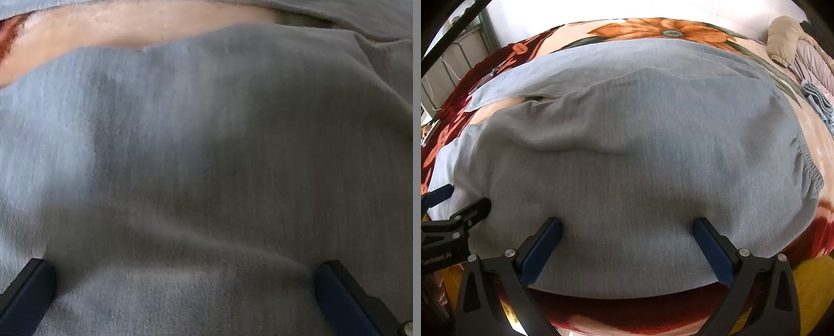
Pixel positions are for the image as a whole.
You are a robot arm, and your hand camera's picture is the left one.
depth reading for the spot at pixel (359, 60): 126 mm.
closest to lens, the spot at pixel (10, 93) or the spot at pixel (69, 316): The spot at pixel (69, 316).
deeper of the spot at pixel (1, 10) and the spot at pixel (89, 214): The spot at pixel (1, 10).
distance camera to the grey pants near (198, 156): 110 mm.
